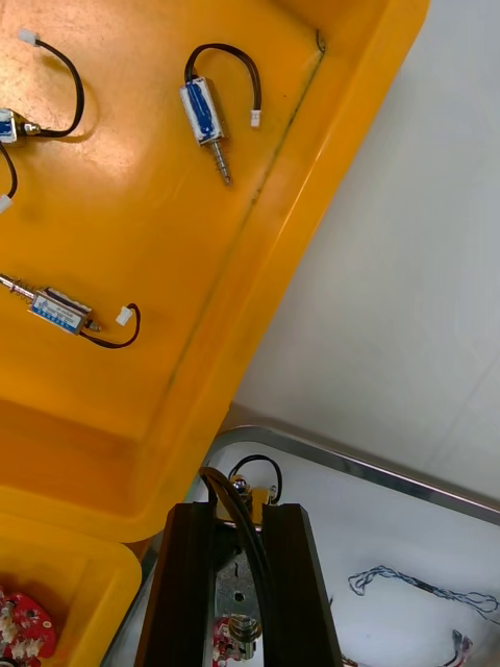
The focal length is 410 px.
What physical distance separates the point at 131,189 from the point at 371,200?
14.5 cm

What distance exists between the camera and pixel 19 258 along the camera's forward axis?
0.758 feet

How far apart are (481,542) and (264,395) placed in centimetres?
24.4

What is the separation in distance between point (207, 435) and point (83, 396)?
99mm

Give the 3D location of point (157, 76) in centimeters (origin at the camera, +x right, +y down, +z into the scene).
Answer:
(-4.4, -13.2, 21.7)

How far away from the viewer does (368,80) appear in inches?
6.63

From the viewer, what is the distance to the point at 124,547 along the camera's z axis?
0.712 feet

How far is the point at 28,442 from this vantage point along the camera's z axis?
23.2cm

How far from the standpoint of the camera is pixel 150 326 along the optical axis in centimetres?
25.4

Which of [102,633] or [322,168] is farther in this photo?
[102,633]

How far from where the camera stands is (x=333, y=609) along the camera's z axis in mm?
341

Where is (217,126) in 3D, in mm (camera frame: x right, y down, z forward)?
(-12, -102, 212)

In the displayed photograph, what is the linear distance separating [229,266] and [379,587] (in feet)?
0.992

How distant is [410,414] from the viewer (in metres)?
0.304

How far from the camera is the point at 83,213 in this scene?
23.0 cm

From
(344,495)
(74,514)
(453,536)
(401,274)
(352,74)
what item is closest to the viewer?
(352,74)

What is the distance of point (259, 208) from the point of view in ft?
0.753

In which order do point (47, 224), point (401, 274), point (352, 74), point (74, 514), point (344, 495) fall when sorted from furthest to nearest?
1. point (344, 495)
2. point (401, 274)
3. point (47, 224)
4. point (74, 514)
5. point (352, 74)

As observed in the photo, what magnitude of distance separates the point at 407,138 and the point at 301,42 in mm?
84

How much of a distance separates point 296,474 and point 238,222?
7.22 inches

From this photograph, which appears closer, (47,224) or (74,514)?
(74,514)

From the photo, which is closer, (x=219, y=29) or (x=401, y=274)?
(x=219, y=29)

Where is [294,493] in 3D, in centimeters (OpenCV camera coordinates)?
(4.0, 12.6, 30.2)
